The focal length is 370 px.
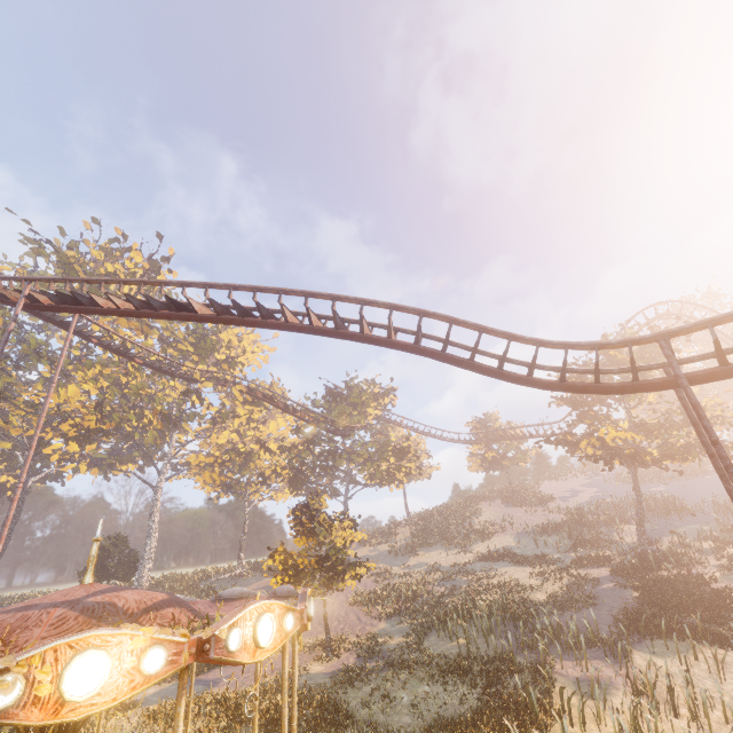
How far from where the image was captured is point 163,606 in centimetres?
611

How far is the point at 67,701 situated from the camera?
3.34 meters

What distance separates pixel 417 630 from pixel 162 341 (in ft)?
120

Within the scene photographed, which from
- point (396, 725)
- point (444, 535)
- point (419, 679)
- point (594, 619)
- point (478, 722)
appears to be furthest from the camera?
point (444, 535)

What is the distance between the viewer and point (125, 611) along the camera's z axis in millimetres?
5605

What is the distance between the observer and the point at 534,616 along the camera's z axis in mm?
18641

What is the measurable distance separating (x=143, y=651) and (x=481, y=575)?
29278mm

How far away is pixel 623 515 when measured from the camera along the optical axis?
110 ft

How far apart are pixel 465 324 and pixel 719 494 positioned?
42.1 m

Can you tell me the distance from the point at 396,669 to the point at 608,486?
4630cm

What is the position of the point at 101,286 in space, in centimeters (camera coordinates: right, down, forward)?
(-986, -296, 1363)

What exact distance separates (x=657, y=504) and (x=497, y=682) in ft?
112

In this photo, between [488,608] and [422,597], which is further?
[422,597]

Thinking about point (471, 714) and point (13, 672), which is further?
point (471, 714)

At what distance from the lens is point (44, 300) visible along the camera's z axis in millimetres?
15836

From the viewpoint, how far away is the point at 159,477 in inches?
1567

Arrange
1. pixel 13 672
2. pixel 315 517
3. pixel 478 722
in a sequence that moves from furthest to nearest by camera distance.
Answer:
pixel 315 517 > pixel 478 722 > pixel 13 672

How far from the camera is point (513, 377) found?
11109 mm

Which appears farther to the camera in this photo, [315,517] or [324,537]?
[315,517]

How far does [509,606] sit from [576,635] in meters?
5.23

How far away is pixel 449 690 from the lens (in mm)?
13492

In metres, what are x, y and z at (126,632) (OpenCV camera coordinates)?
(-2.46, 2.73, 3.76)

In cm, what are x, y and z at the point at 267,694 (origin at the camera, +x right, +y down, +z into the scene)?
(-360, 1193, 1332)
